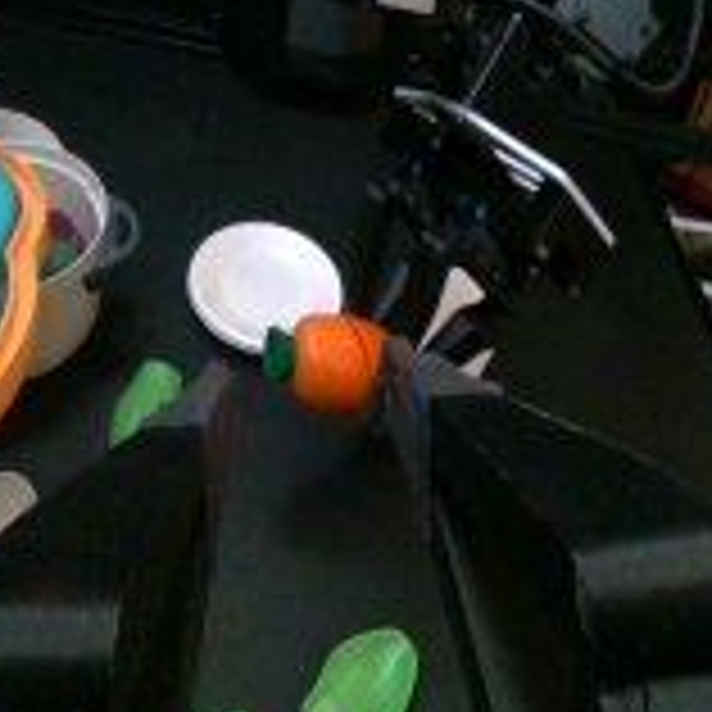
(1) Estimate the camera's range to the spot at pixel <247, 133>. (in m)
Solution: 0.606 m
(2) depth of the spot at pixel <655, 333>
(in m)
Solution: 0.553 m
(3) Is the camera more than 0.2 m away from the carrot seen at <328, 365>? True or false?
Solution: true
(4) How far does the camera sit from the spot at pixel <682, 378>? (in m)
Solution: 0.525 m
